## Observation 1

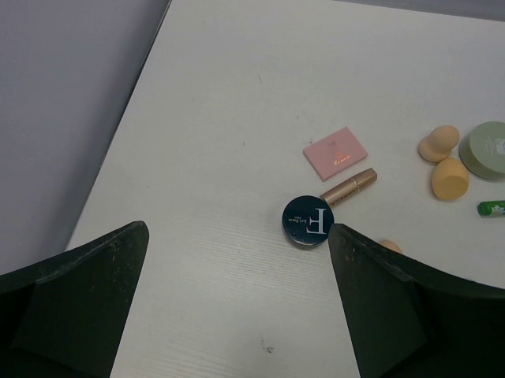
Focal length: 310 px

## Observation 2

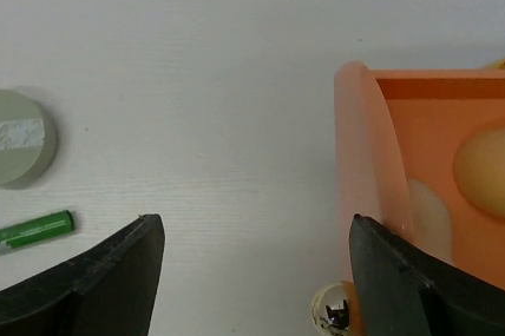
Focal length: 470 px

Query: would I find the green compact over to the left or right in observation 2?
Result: Left.
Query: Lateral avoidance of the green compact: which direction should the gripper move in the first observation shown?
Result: Left.
